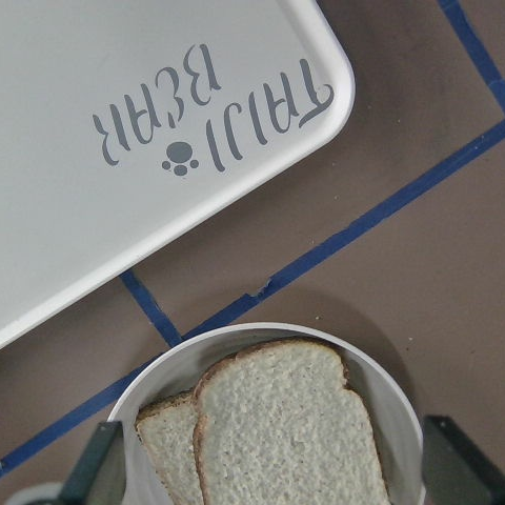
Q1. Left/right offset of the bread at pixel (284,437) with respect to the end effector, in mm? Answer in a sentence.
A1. The lateral move that lines the hand up with the bread at pixel (284,437) is 17mm to the right.

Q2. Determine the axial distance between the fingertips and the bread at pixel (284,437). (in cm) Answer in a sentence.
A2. The bread at pixel (284,437) lies ahead of the gripper tips, along the gripper axis, by 11.1cm.

